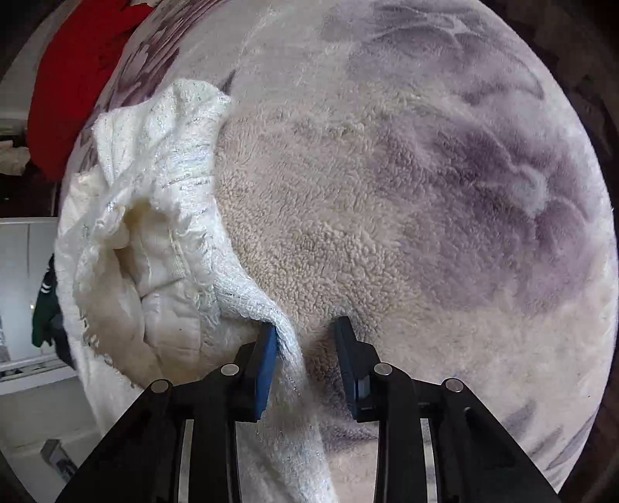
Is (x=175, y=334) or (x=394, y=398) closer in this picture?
(x=394, y=398)

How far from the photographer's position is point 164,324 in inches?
4.41

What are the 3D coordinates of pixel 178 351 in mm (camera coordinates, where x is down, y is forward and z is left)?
(50, 110, 72)

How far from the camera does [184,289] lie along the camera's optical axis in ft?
0.356

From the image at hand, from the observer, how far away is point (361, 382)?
0.068m

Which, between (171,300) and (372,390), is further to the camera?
(171,300)

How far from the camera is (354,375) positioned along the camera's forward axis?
0.071 meters

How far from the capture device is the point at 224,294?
0.103 meters

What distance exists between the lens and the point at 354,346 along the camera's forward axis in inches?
3.38

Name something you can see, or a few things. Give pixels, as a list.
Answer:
- bed [387,217]

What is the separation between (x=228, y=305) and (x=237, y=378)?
1.66 inches

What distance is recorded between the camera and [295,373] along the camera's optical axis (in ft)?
0.320

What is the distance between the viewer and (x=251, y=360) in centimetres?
7.8

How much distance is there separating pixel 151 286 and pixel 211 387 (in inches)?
3.28

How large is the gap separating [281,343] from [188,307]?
0.170 ft

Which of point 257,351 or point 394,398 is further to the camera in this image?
point 257,351

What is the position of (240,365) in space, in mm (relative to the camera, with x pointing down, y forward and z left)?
(37, 76, 25)

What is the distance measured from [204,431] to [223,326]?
0.067 m
